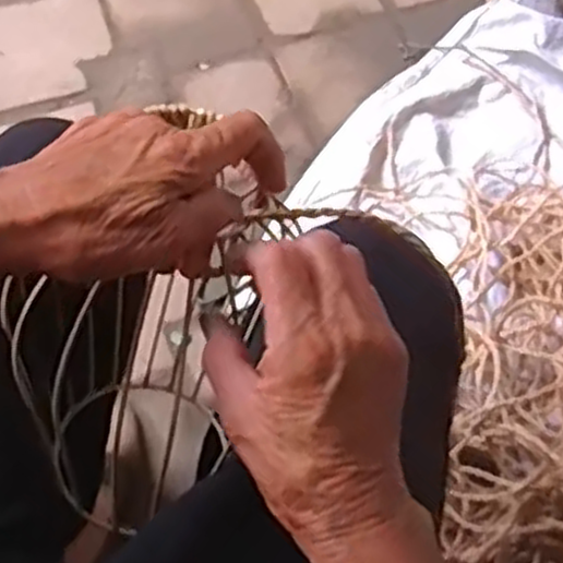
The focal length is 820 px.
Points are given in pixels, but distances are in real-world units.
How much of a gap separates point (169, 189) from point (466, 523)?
0.642 metres

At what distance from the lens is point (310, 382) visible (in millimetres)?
357

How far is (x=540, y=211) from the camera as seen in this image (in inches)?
40.88

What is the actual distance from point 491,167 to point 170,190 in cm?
84.2

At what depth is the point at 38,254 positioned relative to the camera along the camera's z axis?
316 millimetres

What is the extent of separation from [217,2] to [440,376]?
0.866 metres

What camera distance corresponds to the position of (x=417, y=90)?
112.6 cm

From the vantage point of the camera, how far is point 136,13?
1184 mm

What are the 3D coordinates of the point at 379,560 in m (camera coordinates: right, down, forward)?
(0.038, 0.107, 0.346)

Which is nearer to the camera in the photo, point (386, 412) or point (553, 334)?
point (386, 412)

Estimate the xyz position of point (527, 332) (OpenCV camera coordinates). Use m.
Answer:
(0.289, 0.055, 0.990)

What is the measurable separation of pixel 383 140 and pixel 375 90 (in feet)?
0.356

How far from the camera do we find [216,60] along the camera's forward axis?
3.792 feet

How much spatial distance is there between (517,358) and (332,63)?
0.491 meters

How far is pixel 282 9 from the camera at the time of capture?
1203 millimetres

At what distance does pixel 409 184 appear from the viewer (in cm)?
107.0

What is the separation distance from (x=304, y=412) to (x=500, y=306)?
697mm

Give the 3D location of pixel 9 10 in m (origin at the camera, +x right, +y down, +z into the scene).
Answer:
(-0.403, -0.400, 1.165)

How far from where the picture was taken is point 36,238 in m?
0.315
